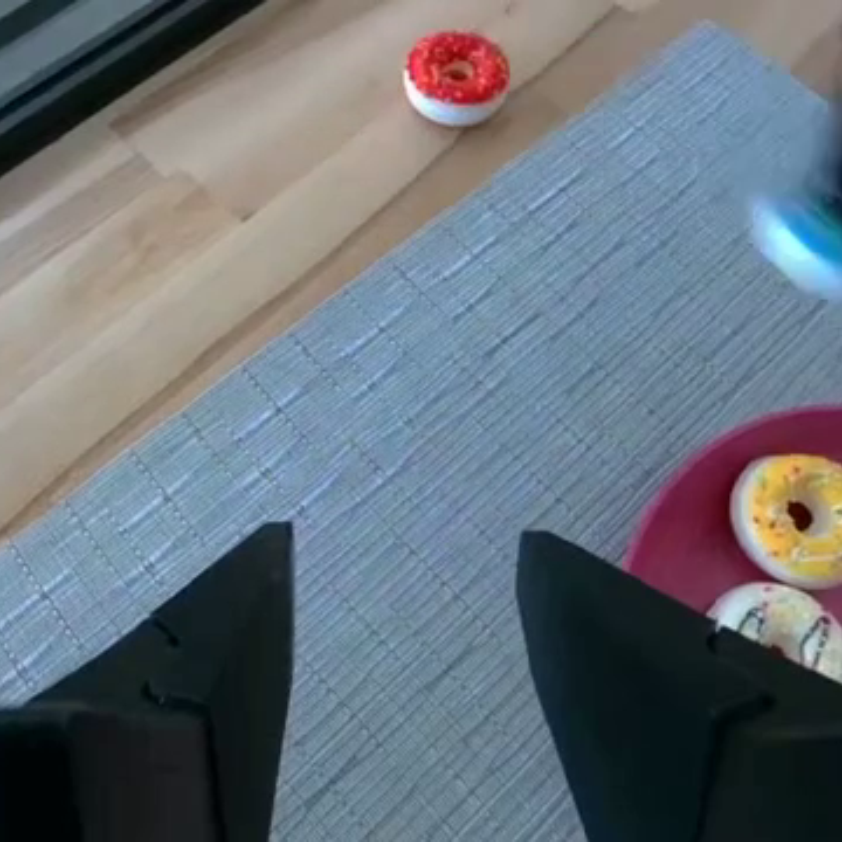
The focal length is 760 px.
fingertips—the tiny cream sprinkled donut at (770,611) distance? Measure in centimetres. 20.0
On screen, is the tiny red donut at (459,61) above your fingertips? yes
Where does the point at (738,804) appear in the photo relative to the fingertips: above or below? below
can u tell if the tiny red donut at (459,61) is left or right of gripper right
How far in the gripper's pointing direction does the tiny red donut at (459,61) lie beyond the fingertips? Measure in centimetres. 29.5
